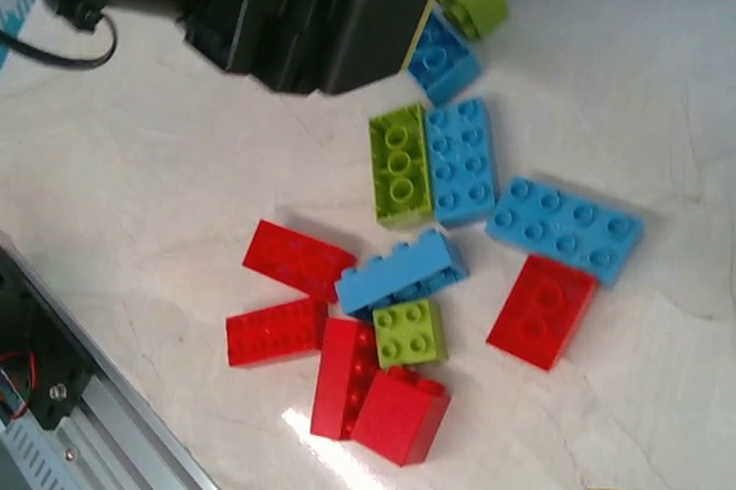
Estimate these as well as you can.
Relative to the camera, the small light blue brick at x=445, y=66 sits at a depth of 31.4 cm.
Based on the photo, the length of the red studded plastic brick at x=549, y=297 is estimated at 4.6 cm.
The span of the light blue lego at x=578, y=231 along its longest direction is 6.4 cm.
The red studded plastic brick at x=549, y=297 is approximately 3.2 cm in width.
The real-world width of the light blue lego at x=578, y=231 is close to 3.1 cm.
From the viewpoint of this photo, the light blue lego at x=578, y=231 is 26.5 cm away.
